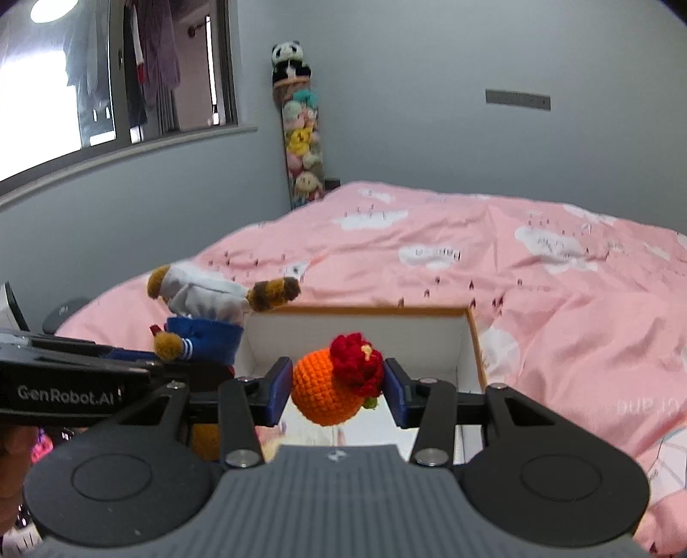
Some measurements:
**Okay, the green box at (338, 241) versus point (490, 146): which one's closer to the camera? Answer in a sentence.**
I'd need a view that shows the green box, and this one doesn't.

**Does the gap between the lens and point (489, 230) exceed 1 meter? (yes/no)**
no

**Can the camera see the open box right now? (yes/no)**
yes

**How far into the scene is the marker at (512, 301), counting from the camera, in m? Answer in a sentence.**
I don't see any marker in this image.

